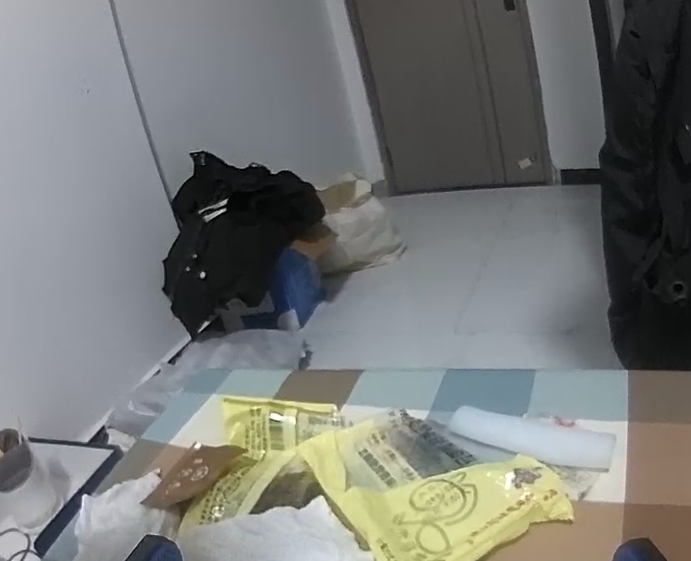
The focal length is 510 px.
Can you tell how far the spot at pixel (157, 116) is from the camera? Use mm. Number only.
1357
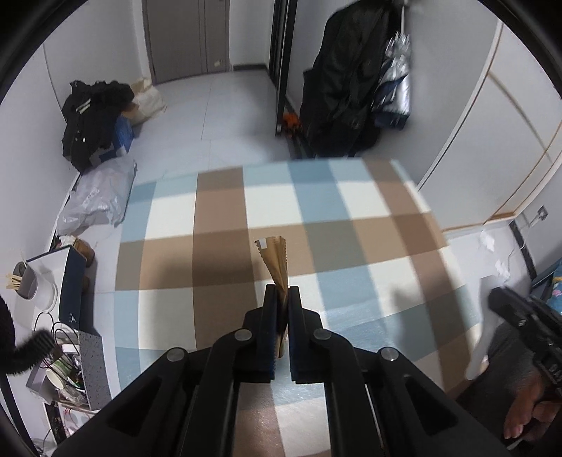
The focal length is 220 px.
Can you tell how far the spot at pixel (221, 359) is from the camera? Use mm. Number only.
63
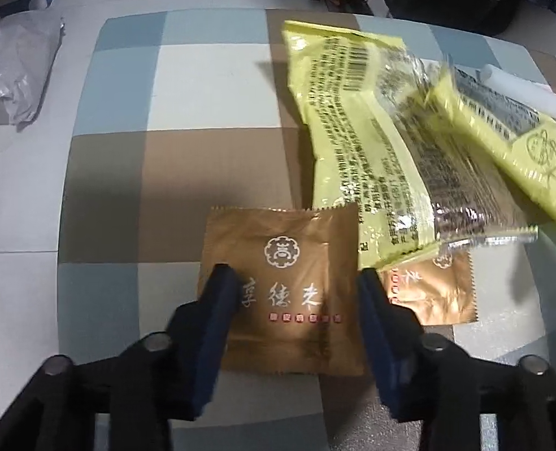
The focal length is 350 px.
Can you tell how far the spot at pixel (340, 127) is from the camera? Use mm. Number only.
146
